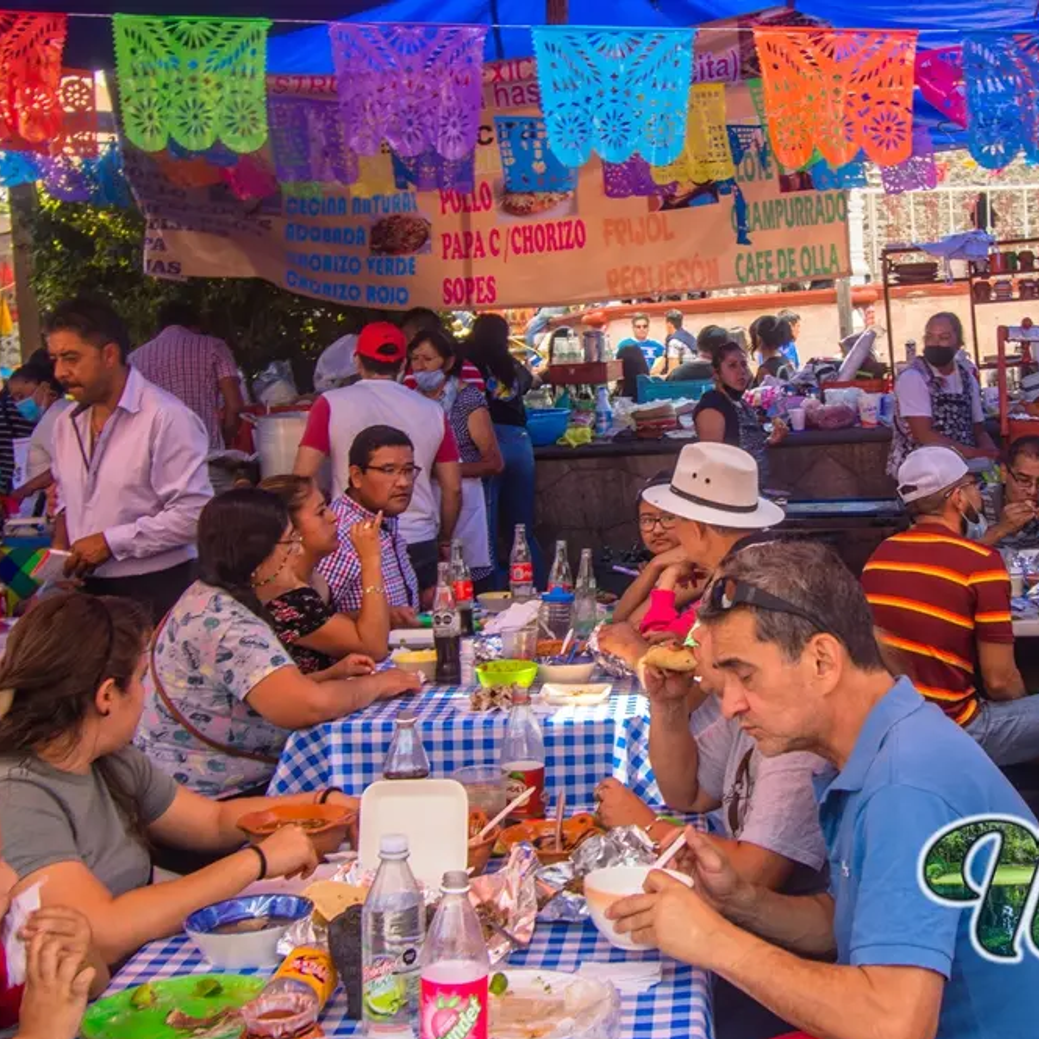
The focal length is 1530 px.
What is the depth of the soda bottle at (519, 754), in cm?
397.7
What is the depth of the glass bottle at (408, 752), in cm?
330.1
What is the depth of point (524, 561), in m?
6.35
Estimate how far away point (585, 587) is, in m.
5.76
